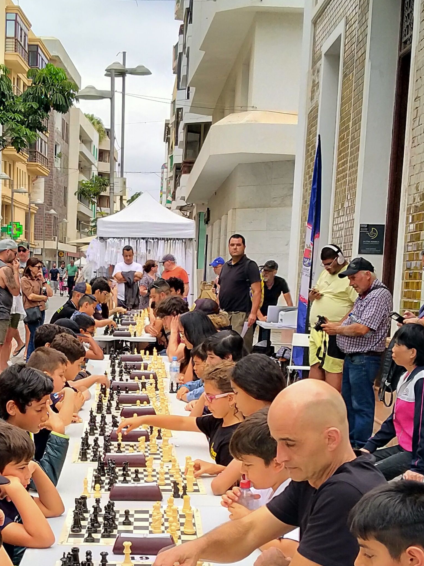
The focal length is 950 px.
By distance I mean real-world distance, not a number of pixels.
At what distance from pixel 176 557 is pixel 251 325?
11.1 m

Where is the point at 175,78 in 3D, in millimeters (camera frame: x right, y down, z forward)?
(-2143, -11212, 54876)

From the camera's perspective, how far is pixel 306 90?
16.4 metres

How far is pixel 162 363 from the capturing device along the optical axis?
34.4ft

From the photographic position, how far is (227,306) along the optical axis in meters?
13.6

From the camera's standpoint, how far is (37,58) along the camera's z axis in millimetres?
75409

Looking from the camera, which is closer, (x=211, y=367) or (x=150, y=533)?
(x=150, y=533)

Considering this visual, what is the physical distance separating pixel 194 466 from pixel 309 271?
347 inches

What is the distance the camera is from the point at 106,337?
45.5 ft

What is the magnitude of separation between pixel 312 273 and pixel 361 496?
11091mm

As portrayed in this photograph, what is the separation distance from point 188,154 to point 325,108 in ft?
82.6

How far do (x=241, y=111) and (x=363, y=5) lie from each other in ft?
32.1

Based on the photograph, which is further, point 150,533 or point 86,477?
point 86,477

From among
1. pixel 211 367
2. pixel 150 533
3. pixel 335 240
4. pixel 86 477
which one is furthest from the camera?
pixel 335 240

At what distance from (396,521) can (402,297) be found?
7.08 metres

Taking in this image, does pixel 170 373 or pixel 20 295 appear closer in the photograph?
pixel 170 373

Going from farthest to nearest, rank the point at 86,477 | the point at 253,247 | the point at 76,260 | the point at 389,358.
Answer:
the point at 76,260, the point at 253,247, the point at 389,358, the point at 86,477

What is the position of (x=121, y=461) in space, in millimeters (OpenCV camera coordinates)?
(-484, 957, 5032)

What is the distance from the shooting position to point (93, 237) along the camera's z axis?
27416 mm

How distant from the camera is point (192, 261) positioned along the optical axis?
25.6 meters

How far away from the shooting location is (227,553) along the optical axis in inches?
137

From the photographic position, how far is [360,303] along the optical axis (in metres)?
9.39

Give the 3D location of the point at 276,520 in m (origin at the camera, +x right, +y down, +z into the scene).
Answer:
(0.25, 0.89, 3.54)
